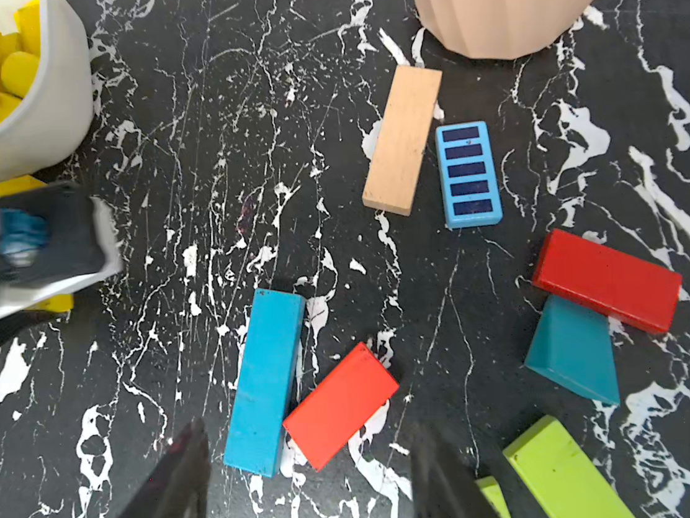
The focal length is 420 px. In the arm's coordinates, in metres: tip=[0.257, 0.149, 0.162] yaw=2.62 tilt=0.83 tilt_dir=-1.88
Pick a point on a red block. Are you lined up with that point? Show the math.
Red block: pixel (341, 408)
Spot straight below the gripper: (368, 399)
Error right in the picture ≈ -0.015 m
Error up in the picture ≈ -0.004 m
Picture right, in the arm's axes = (cos(yaw), sin(yaw)) = (cos(2.62), sin(2.62)) = (-0.867, 0.498)
Picture up, in the arm's axes = (-sin(yaw), cos(yaw)) = (-0.498, -0.867)
Move = error right × picture right + error up × picture up = -0.015 × (-0.867, 0.498) + (-0.004) × (-0.498, -0.867) = (0.015, -0.004) m
Target = tip + move = (0.257, 0.149) + (0.015, -0.004) = (0.272, 0.145) m
Length of the move = √(0.015² + (-0.004)²) = 0.016 m
Lined up (within 0.02 m)? 0.016 < 0.02, so yes
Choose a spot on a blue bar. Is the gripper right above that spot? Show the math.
Blue bar: pixel (264, 381)
Spot straight below the gripper: (368, 399)
Error right in the picture ≈ -0.058 m
Error up in the picture ≈ 0.008 m
Picture right, in the arm's axes = (cos(yaw), sin(yaw)) = (cos(2.62), sin(2.62)) = (-0.867, 0.498)
Picture up, in the arm's axes = (-sin(yaw), cos(yaw)) = (-0.498, -0.867)
Move = error right × picture right + error up × picture up = -0.058 × (-0.867, 0.498) + 0.008 × (-0.498, -0.867) = (0.046, -0.036) m
Target = tip + move = (0.257, 0.149) + (0.046, -0.036) = (0.303, 0.113) m
Length of the move = √(0.046² + (-0.036)²) = 0.058 m
Lined up (within 0.02 m)? 0.058 ≥ 0.02, so no
